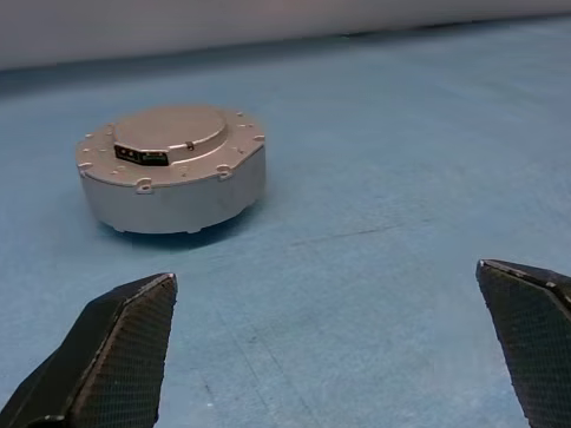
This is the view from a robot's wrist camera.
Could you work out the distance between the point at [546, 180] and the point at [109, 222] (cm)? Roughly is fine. I'd say 25 cm.
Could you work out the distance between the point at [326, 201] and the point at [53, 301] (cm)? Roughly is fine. Estimated: 15 cm.
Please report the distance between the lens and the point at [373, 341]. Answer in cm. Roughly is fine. About 18 cm from the camera.
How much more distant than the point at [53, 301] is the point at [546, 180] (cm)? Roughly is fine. Around 9 cm, I think.
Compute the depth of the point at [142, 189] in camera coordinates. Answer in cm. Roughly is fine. Estimated at 21 cm.
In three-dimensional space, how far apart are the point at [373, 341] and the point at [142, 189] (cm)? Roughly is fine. Around 12 cm, point to point.
